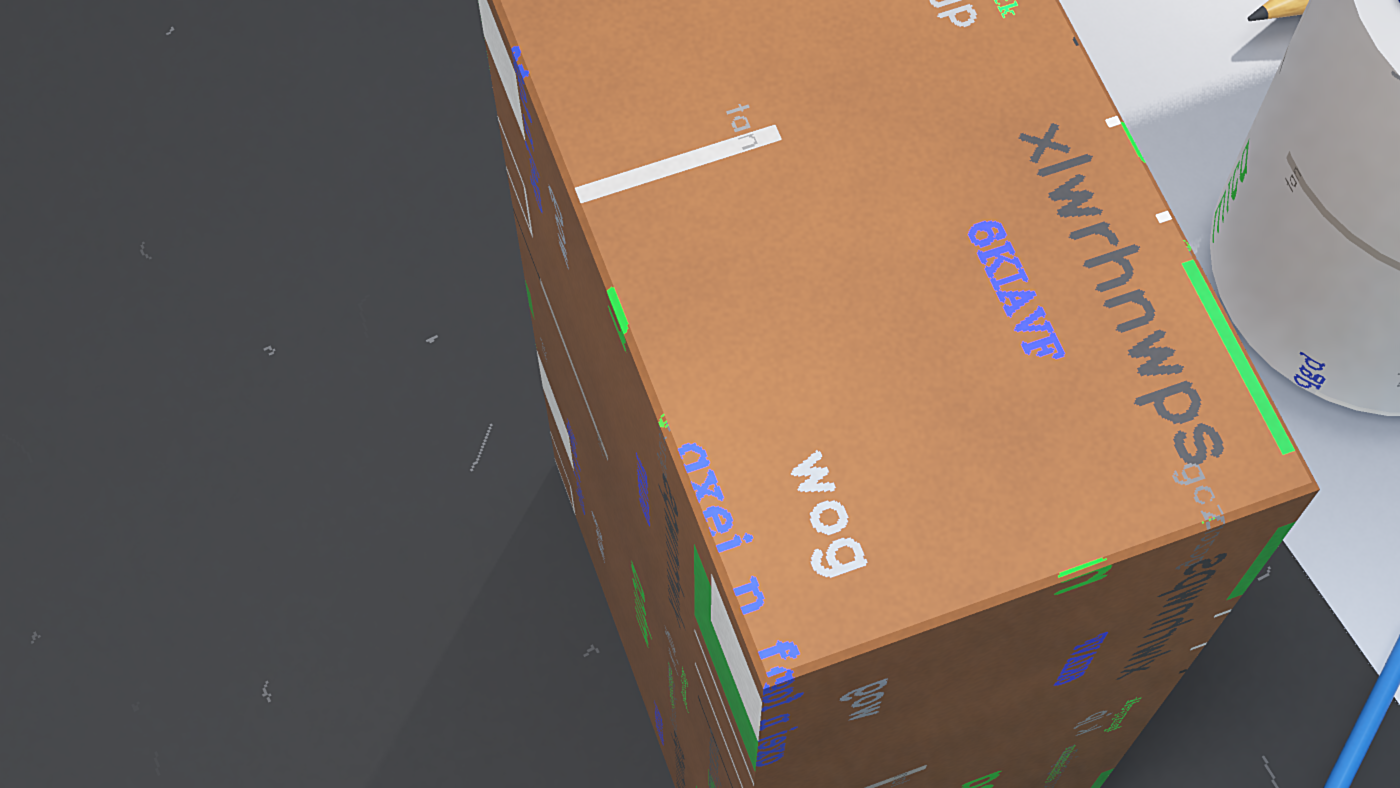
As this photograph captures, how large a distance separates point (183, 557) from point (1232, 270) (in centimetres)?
20.7

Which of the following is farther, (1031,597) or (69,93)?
(69,93)

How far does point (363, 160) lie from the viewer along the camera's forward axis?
0.421 meters

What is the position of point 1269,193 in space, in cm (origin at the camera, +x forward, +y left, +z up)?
(36.5, -10.2, 3.6)

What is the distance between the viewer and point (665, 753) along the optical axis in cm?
36.2

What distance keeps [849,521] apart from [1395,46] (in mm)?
149

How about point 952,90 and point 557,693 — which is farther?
point 557,693

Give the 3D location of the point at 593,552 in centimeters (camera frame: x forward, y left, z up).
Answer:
(37.3, 2.0, -2.9)

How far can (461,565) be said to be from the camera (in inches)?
15.12

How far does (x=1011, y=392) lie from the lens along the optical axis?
0.219 metres

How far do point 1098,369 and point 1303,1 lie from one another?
23.8cm

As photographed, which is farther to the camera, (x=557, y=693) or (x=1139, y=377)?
(x=557, y=693)

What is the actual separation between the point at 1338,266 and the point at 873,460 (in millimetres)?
170

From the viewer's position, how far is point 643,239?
22.7 cm

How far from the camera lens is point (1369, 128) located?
325 mm

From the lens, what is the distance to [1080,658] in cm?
24.5

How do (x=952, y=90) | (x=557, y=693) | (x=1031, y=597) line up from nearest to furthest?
(x=1031, y=597) < (x=952, y=90) < (x=557, y=693)

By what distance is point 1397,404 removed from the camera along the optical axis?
1.262 ft

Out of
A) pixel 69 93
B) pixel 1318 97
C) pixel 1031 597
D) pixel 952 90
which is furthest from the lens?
pixel 69 93

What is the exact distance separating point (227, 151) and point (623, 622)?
140mm

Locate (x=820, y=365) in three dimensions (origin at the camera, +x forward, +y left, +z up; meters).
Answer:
(0.220, -0.013, 0.003)

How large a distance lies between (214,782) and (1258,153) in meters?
0.220

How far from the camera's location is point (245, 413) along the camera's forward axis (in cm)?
39.7
